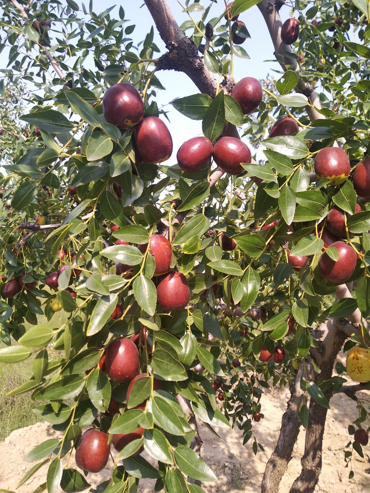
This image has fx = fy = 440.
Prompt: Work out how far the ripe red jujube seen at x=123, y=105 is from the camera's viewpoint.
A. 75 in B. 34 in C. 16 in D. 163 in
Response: C

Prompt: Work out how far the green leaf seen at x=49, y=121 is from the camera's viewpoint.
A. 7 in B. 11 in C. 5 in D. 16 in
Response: D

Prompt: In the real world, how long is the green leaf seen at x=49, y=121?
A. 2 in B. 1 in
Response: A

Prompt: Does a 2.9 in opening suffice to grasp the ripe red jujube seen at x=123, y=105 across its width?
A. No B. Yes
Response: B

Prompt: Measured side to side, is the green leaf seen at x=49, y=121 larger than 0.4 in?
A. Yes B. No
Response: A

